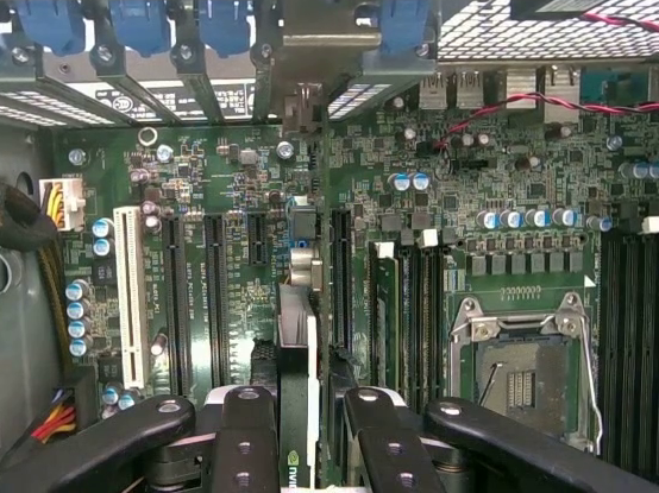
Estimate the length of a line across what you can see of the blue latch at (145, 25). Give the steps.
True span ≈ 1.2 cm
Opposite edges: (116, 29), (168, 22)
Apparent span = √((168 - 116)² + (29 - 22)²) = 52 px
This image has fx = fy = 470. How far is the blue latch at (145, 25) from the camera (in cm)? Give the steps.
Distance from the camera = focal length · true span / apparent span = 470 · 1.2 / 52 = 10.8 cm
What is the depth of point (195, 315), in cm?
23.3
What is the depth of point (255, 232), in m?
0.227
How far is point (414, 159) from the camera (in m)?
0.234
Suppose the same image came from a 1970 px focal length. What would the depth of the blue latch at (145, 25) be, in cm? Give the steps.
Distance from the camera = focal length · true span / apparent span = 1970 · 1.2 / 52 = 45.5 cm
